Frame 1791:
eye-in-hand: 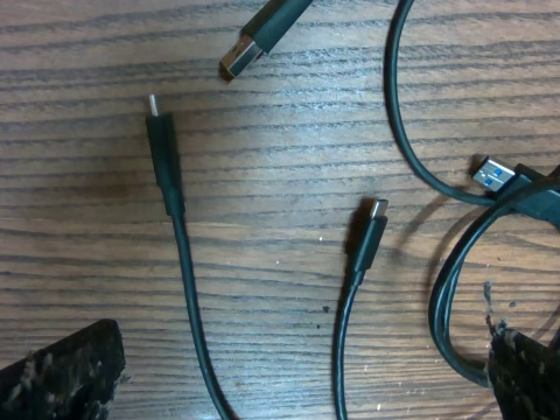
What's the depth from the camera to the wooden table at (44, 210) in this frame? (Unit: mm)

136 mm.

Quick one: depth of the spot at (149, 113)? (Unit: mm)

134 mm.

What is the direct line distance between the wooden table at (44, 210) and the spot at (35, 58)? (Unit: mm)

50 mm.

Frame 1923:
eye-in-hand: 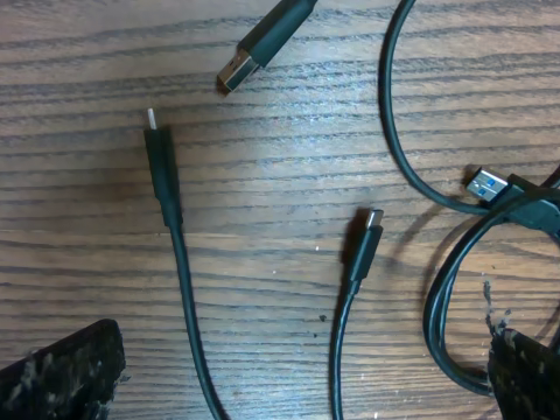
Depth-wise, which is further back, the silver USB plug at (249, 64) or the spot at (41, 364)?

The silver USB plug at (249, 64).

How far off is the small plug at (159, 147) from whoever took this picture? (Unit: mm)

133 mm.

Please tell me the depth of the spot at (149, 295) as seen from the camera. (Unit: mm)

148 mm.

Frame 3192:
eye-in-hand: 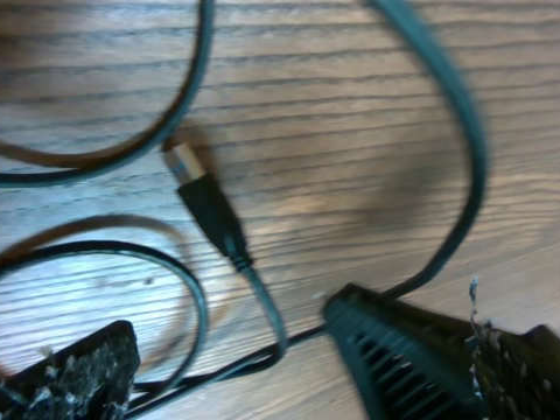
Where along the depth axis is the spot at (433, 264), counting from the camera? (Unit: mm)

247 mm.

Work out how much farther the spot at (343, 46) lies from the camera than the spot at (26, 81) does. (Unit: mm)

29 mm.

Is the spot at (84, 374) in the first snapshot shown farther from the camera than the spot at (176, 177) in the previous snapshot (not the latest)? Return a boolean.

False

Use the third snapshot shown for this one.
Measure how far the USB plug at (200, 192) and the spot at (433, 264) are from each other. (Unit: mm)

176 mm.

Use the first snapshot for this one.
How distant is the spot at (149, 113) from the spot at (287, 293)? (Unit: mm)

84 mm.

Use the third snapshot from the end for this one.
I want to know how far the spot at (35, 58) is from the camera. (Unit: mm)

127 mm.

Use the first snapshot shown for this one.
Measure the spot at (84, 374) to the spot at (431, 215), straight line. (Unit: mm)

131 mm.

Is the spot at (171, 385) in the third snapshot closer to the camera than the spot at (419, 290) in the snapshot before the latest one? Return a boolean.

False

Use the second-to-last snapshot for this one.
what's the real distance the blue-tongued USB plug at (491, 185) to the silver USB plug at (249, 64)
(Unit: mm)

105 mm.

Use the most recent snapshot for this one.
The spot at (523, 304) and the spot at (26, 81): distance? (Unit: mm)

428 mm.

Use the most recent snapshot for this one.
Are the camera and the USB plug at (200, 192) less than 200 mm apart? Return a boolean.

True

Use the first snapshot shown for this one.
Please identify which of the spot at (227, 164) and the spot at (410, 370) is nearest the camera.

The spot at (227, 164).

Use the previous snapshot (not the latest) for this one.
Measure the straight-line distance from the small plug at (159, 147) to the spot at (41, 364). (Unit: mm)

79 mm.

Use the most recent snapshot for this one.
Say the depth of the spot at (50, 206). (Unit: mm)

128 mm.

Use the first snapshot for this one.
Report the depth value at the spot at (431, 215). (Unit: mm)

154 mm.

